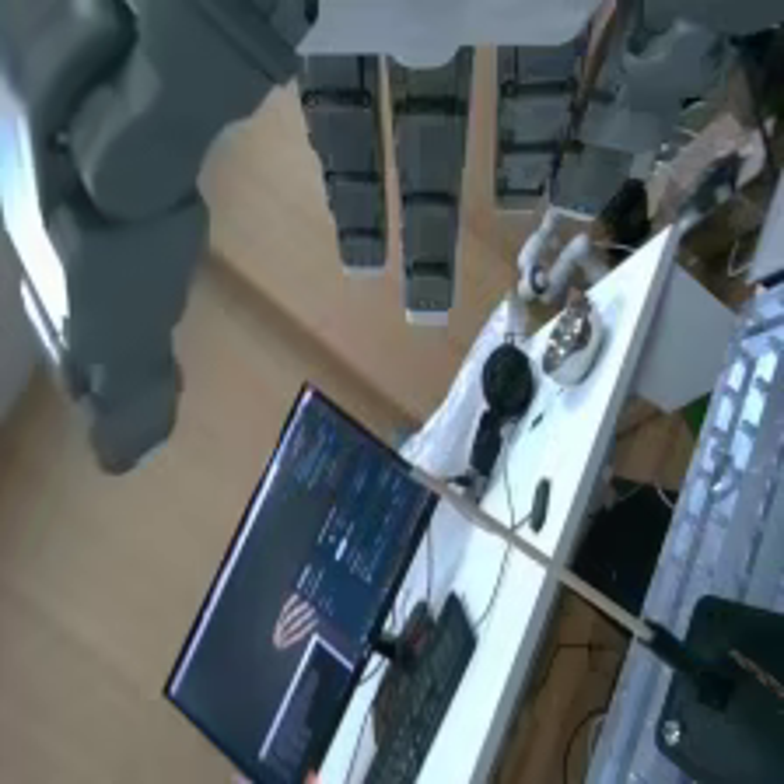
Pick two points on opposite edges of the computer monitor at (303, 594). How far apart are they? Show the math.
True size ≈ 32.6 cm
Endpoints: (226, 559), (379, 629)
Apparent size = √((379 − 226)² + (629 − 559)²) = 168 px
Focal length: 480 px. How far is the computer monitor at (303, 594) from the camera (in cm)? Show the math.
Depth = focal length × true size / apparent size = 480 × 32.6 / 168 = 93.1 cm
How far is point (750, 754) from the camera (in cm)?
21.4
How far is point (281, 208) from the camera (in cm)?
266.4
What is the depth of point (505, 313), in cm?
116.2
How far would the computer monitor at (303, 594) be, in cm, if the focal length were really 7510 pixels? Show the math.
Depth = focal length × true size / apparent size = 7510 × 32.6 / 168 = 1457.3 cm
